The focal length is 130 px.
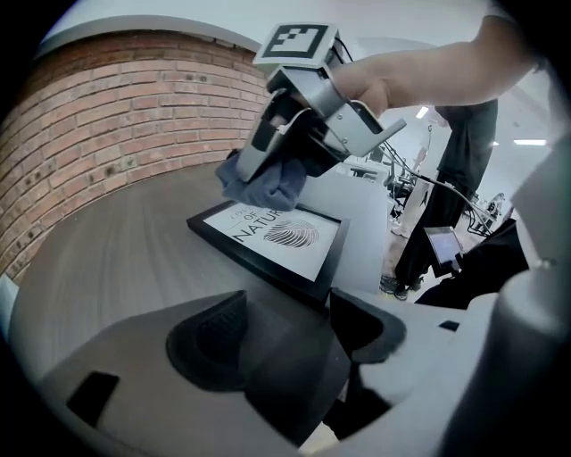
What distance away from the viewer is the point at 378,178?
3.595 ft

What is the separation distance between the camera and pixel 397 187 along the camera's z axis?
86.17 inches

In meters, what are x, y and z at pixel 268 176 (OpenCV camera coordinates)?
(-0.022, -0.057, 0.148)

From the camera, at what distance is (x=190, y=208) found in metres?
0.225

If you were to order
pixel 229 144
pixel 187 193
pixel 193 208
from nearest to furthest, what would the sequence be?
1. pixel 193 208
2. pixel 187 193
3. pixel 229 144

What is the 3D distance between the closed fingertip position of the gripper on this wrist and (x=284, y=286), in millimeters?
11

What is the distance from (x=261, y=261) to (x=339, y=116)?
154mm

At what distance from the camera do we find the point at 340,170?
54.25 inches

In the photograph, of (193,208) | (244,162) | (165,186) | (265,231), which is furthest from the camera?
(165,186)

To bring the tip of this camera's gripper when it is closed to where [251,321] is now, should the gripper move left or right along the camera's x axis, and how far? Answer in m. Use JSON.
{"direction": "left", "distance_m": 0.036}

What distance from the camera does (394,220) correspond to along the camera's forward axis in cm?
175.3

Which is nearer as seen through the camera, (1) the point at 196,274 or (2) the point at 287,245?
(1) the point at 196,274

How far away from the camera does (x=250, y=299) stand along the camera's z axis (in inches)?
4.13

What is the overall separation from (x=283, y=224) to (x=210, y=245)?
0.102m

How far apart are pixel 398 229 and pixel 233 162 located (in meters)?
2.288

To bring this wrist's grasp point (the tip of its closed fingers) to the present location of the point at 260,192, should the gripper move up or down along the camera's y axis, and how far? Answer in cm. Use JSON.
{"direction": "up", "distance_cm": 9.4}

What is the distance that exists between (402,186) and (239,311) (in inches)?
126.22

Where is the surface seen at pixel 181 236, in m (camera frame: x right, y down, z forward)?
(-0.148, 0.014, 0.160)

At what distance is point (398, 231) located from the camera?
1.677 metres

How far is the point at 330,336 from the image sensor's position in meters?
0.084

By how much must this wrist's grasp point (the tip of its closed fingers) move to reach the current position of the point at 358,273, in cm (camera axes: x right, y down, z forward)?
(7.0, -0.1, 2.6)

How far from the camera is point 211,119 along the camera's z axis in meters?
0.528

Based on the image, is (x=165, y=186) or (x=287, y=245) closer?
(x=287, y=245)

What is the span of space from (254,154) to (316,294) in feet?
0.482

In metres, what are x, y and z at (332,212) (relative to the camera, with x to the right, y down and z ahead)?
(0.085, -0.026, 0.251)

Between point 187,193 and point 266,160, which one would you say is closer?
point 266,160

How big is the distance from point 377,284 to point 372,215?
18.5 cm
